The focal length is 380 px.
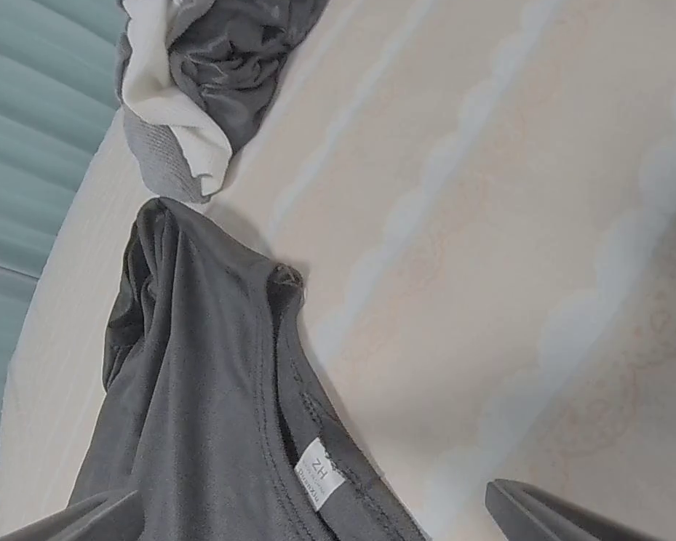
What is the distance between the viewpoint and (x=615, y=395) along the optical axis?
0.276 feet

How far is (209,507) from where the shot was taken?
16.0 cm

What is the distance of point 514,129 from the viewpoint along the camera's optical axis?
133 millimetres

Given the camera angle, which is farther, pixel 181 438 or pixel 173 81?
pixel 173 81

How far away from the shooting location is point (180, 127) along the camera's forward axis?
0.256 m

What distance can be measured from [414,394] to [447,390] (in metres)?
0.012

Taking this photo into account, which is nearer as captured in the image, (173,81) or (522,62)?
(522,62)

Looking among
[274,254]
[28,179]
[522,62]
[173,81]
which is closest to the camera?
[522,62]

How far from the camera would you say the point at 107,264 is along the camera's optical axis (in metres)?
0.430

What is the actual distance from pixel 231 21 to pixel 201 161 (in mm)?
106

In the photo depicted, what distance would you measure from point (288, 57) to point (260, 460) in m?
0.292

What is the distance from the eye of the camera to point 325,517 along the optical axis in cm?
12.4

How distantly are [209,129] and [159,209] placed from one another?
0.221 feet

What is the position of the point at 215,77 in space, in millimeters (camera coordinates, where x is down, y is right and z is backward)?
(-138, -84, -244)

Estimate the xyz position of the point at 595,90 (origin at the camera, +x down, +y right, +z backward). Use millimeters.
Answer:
(-65, 93, -116)

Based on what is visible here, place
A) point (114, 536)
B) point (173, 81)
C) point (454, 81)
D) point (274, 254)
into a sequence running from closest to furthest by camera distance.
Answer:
point (114, 536), point (454, 81), point (274, 254), point (173, 81)

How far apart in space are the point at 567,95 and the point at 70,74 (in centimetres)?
156.1

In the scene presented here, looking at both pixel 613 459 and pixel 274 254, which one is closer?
pixel 613 459

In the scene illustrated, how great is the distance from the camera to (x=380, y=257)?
154 millimetres

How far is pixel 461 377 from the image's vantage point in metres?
0.114

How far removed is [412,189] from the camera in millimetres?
155

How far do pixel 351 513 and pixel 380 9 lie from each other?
280 mm

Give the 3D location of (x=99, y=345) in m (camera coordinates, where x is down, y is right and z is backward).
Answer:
(0.079, -0.258, -0.356)
